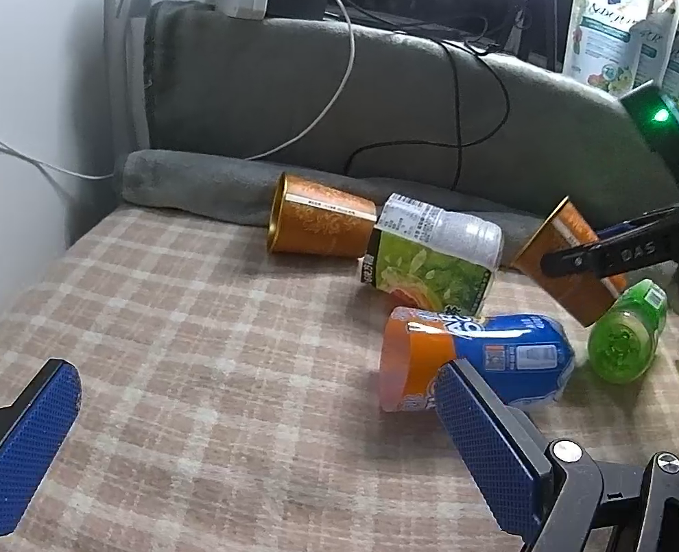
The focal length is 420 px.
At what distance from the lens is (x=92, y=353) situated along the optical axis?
242mm

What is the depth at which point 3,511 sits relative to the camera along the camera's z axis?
54 millimetres

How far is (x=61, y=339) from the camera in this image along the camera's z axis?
243 millimetres

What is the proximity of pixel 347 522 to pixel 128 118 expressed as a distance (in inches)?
17.31

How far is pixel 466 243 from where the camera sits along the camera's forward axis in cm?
29.6

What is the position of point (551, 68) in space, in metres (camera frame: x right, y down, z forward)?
(0.277, -0.244, 0.433)

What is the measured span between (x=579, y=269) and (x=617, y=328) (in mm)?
95

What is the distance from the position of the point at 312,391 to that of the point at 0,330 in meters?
0.231

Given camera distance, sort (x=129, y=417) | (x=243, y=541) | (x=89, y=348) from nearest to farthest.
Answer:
(x=243, y=541), (x=129, y=417), (x=89, y=348)

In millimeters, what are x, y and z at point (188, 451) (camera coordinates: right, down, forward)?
(-78, 98, 207)

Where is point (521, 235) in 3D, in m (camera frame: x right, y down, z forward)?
(0.191, -0.038, 0.409)

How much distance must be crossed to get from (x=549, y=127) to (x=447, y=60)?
13.0cm

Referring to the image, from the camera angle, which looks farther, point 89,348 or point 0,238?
point 0,238

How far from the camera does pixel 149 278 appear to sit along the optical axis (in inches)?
12.34

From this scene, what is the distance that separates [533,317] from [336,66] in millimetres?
282

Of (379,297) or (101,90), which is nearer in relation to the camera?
(379,297)

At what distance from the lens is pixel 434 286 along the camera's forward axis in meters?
0.304

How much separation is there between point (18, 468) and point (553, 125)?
1.557 feet

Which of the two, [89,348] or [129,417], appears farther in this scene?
[89,348]

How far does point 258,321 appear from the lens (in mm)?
301

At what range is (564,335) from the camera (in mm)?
252

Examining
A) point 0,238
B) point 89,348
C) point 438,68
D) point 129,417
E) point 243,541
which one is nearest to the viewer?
point 243,541

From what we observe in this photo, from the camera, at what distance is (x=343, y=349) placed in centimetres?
29.6
